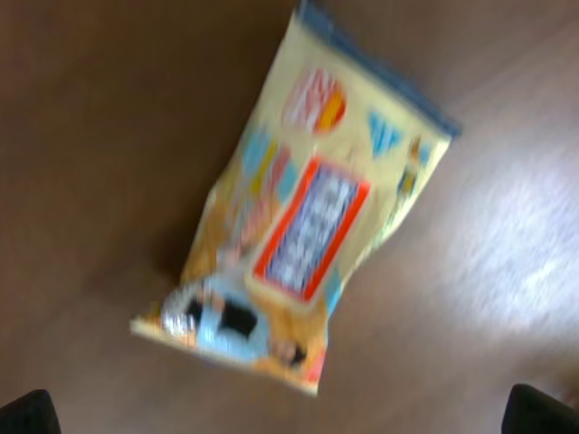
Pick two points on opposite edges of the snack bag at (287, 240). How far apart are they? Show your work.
True size ≈ 20.8 cm
Endpoints: (224, 362), (379, 67)
Size in the image = √((379 − 224)² + (362 − 67)²) = 333 px
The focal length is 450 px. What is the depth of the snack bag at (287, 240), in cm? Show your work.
Distance = focal length × true size ÷ size in the image = 450 × 20.8 ÷ 333 = 28.1 cm
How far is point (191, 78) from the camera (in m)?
0.28
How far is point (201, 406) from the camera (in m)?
0.33
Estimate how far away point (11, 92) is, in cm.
26.8
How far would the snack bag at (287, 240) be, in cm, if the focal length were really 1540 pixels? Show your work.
Distance = focal length × true size ÷ size in the image = 1540 × 20.8 ÷ 333 = 96.2 cm
